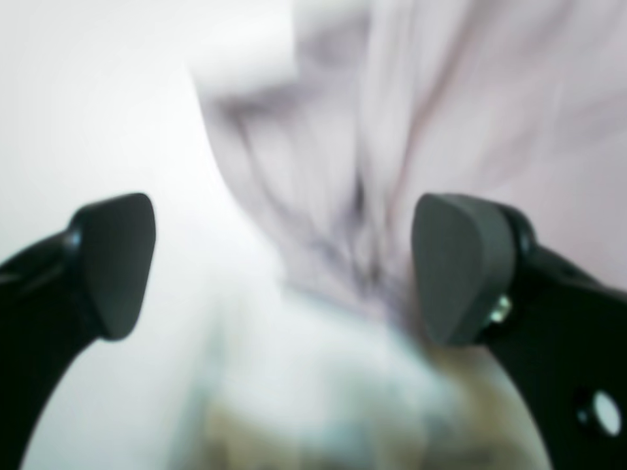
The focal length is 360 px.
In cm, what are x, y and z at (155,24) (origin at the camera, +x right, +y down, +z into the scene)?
(-9.4, -12.5, 20.3)

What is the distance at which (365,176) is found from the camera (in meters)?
0.192

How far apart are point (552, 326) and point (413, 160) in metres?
0.140

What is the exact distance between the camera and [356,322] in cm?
18.7

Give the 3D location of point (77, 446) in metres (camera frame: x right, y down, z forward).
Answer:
(-0.137, 0.123, 0.192)

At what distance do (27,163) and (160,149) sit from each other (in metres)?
0.087

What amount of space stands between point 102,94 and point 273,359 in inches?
7.26

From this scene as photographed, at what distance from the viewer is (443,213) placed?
79 millimetres

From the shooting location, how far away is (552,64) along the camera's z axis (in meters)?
0.189

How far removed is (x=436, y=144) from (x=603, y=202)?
0.085m

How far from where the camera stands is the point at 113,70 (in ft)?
0.667

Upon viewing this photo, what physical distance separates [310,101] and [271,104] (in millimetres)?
22

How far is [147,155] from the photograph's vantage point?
201 mm

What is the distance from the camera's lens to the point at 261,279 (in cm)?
19.2

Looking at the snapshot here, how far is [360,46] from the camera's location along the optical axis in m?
0.194

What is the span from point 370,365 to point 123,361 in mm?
139

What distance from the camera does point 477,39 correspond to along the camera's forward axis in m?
0.191

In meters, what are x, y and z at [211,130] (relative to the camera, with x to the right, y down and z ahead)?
(-0.058, -0.060, 0.200)
